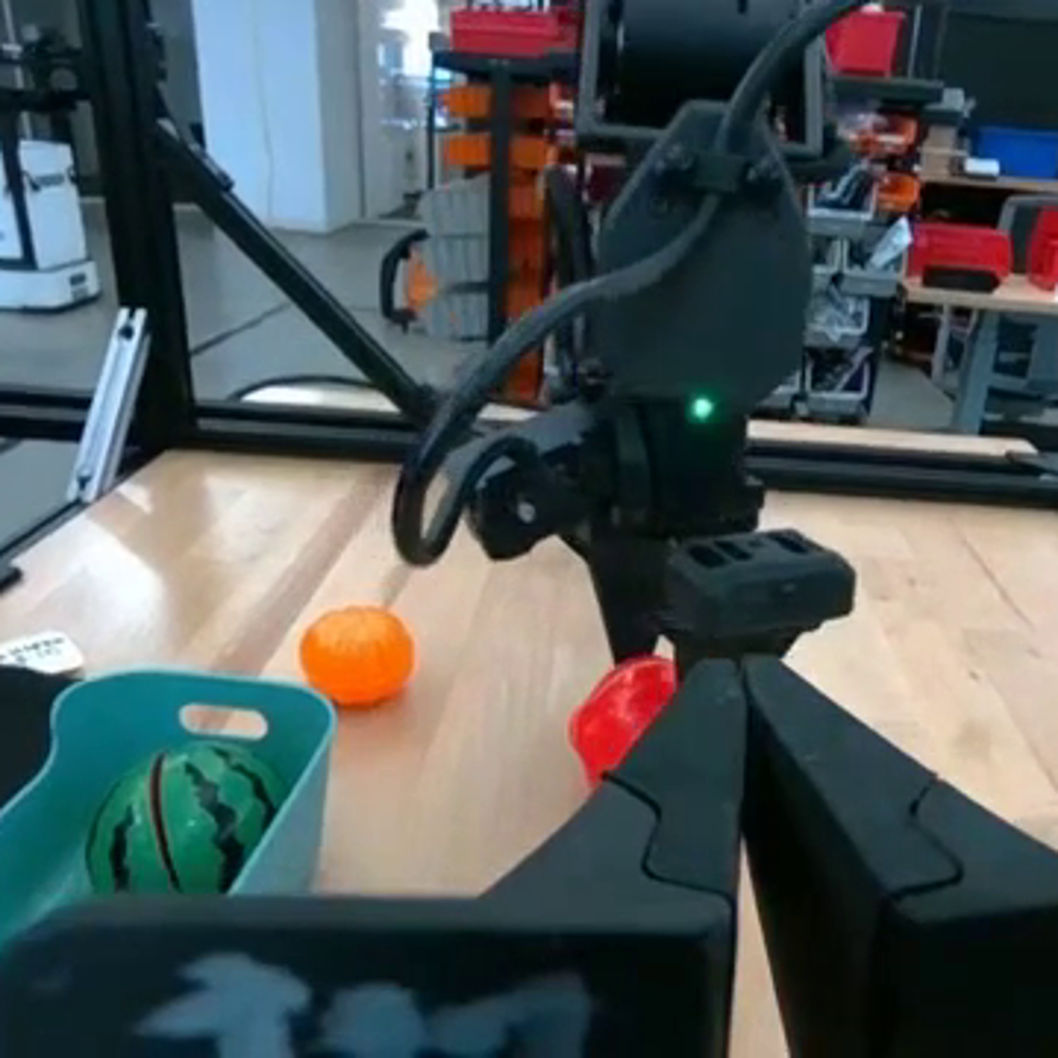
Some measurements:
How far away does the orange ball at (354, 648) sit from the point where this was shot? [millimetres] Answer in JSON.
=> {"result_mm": 436}
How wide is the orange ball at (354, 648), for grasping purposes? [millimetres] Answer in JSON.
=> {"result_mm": 50}
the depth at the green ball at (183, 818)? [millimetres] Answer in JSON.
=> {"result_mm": 294}
